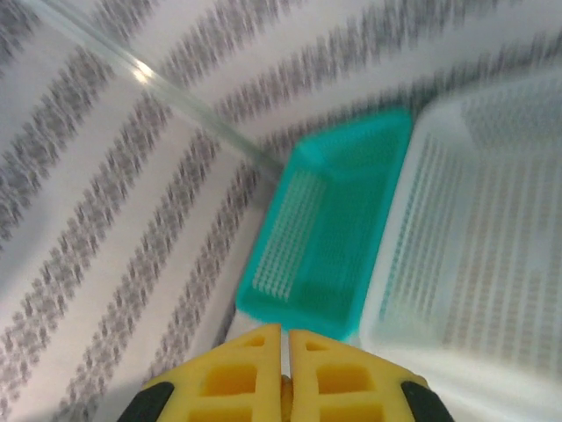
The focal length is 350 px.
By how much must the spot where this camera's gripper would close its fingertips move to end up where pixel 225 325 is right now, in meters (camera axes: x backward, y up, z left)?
(-0.734, -0.231, 0.135)

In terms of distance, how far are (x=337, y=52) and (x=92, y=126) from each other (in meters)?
0.47

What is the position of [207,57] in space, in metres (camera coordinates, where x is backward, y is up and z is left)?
(-0.629, 0.287, 0.135)

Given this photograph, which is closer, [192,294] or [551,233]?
[551,233]

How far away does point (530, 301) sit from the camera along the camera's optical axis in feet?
1.19

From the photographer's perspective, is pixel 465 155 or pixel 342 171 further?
pixel 342 171

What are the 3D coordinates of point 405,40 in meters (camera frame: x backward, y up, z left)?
(-0.461, 0.234, -0.167)

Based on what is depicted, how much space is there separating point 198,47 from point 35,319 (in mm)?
557

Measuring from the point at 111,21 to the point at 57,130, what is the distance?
22.2 centimetres

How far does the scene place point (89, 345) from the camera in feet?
2.13

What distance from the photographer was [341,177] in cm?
68.9

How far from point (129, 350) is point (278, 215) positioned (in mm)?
410

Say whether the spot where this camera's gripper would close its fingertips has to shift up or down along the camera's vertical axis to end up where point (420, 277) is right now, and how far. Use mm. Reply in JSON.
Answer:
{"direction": "down", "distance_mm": 42}

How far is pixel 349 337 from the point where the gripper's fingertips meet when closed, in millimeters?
331

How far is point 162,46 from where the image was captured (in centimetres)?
64.1

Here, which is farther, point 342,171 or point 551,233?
point 342,171

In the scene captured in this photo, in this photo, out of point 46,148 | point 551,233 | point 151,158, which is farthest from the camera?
point 151,158

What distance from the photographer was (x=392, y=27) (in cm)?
45.0

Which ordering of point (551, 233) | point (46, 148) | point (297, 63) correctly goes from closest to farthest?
point (551, 233) → point (297, 63) → point (46, 148)

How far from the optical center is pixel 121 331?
2.247 feet

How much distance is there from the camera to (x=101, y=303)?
664 millimetres

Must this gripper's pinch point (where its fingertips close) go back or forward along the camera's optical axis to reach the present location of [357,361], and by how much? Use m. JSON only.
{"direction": "back", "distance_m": 0.022}

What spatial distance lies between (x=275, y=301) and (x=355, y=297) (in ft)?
0.76

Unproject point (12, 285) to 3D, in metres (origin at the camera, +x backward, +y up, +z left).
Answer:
(-0.579, -0.120, 0.455)

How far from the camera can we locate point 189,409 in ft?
0.19

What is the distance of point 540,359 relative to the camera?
0.34 meters

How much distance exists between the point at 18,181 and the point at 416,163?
0.64 m
